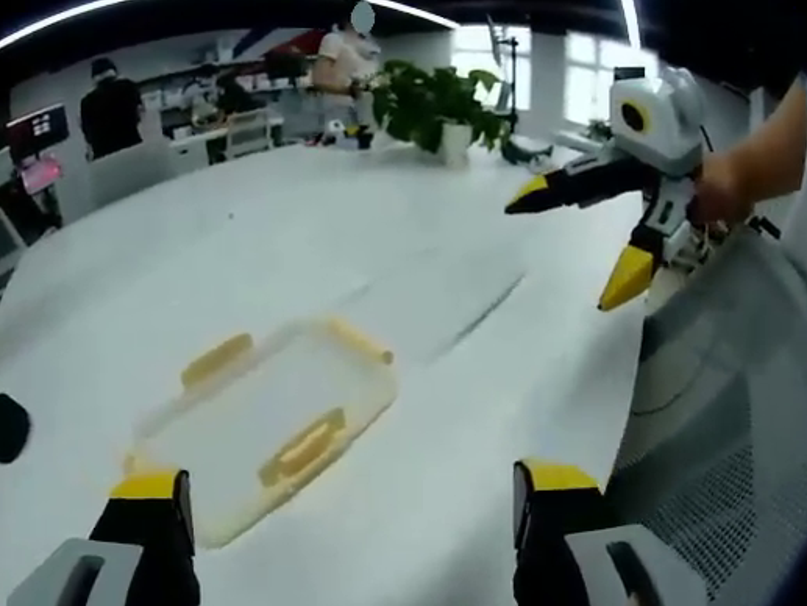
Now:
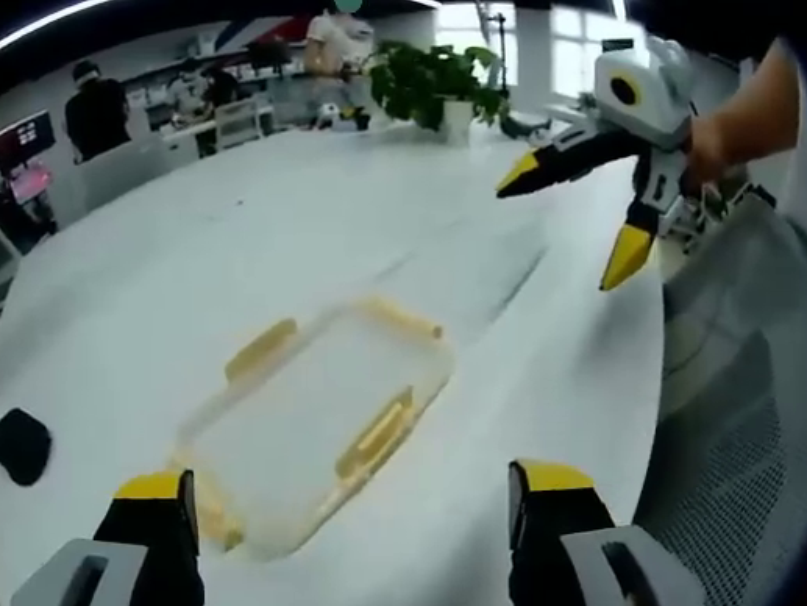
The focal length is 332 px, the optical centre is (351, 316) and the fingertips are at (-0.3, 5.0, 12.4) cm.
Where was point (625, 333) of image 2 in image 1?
[593, 367]
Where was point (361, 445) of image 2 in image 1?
[283, 458]
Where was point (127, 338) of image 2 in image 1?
[109, 337]
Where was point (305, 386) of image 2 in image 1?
[253, 398]
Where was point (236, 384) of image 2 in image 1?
[192, 391]
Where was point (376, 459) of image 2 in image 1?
[302, 475]
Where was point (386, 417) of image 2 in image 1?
[311, 436]
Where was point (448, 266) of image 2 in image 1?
[417, 292]
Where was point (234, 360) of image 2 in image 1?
[191, 367]
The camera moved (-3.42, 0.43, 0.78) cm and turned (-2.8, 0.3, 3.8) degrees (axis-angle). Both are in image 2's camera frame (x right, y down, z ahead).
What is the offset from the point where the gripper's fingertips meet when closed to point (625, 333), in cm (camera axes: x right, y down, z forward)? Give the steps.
In image 1: (593, 367)
Lens distortion: too large to triangulate
Depth by eye ≈ 21.8 cm
Right of the camera ≈ 24.1 cm
Down from the camera ≈ 1.5 cm
Offset = (right, down, depth) - fingertips = (24.1, 1.5, 21.8) - (-0.3, 5.0, 12.4) = (24.4, -3.5, 9.4) cm
Would closing now pinch that exact spot? no
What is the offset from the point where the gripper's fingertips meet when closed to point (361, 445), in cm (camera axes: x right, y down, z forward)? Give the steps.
In image 1: (283, 458)
Lens distortion: small
Without the rotation = (283, 458) rotated by (2.8, -0.3, -3.8) degrees = (291, 443)
Shift in x = 291 - 361 = -70 px
Pixels from centre = 291 - 351 = -60 px
Depth = (focal length · move right - pixels from centre · move ahead) / shift = (332 · (-3.42) - (-60) · 0.78) / (-70) = (-1135.44 - (-46.8)) / (-70) = -1088.64 / (-70) = 15.6 cm
Right of the camera ≈ 0.5 cm
Down from the camera ≈ 6.4 cm
Offset = (right, down, depth) - fingertips = (0.5, 6.4, 15.6) - (-0.3, 5.0, 12.4) = (0.8, 1.4, 3.2) cm
Would closing now pinch that exact spot? no
